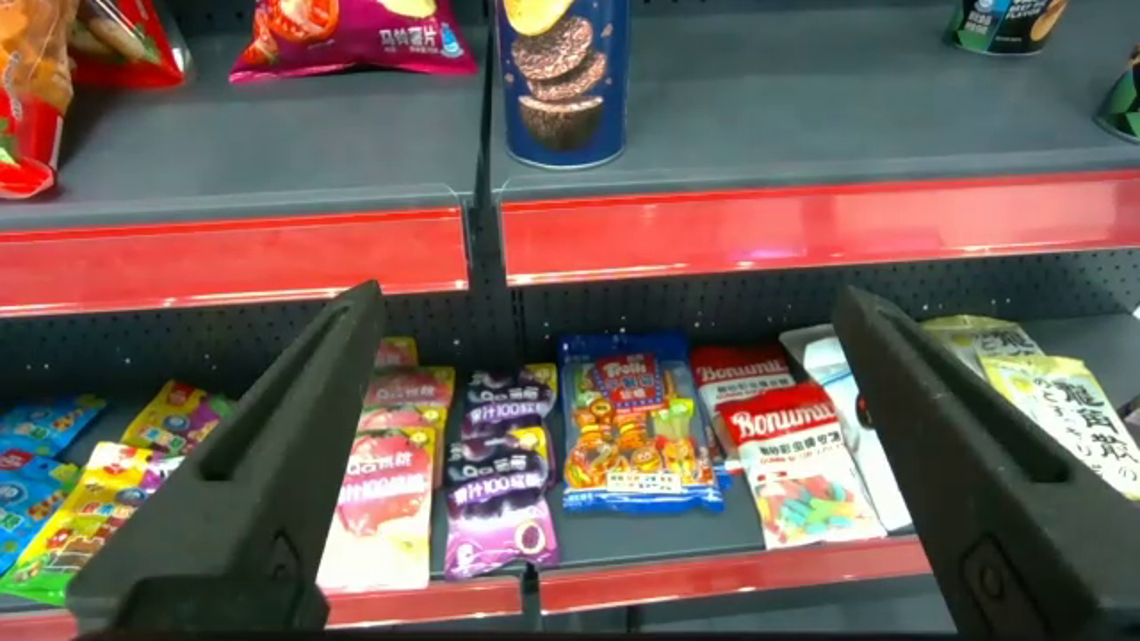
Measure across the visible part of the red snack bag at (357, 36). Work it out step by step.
True span ≈ 13.9 cm
Opposite edges: (254, 40), (460, 34)
Span in the image = √((460 - 254)² + (40 - 34)²) = 206 px
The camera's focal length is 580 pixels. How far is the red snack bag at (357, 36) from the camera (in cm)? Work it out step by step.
Distance from the camera = focal length × true span / span in the image = 580 × 13.9 / 206 = 39.1 cm
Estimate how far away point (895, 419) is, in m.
0.10
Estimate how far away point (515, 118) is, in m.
0.29
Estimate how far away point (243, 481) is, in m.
0.07
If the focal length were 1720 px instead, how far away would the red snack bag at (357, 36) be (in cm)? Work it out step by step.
Distance from the camera = focal length × true span / span in the image = 1720 × 13.9 / 206 = 116.1 cm
